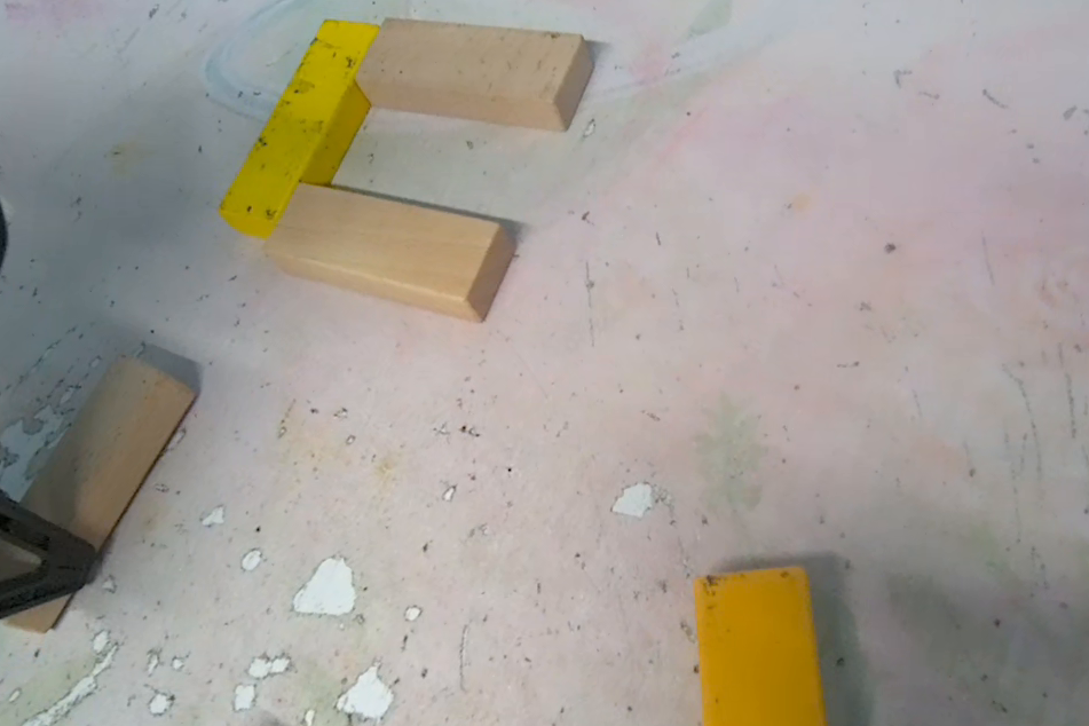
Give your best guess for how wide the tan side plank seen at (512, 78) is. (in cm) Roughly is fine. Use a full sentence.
The width of the tan side plank seen at (512, 78) is 3 cm.
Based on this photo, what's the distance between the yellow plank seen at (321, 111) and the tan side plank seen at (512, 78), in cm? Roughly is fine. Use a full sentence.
The yellow plank seen at (321, 111) and the tan side plank seen at (512, 78) are 8 cm apart.
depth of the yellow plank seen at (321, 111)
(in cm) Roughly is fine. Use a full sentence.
The yellow plank seen at (321, 111) is at a depth of 30 cm.
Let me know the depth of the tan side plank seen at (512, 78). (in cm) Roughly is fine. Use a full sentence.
The distance from the camera to the tan side plank seen at (512, 78) comes out to 28 cm.
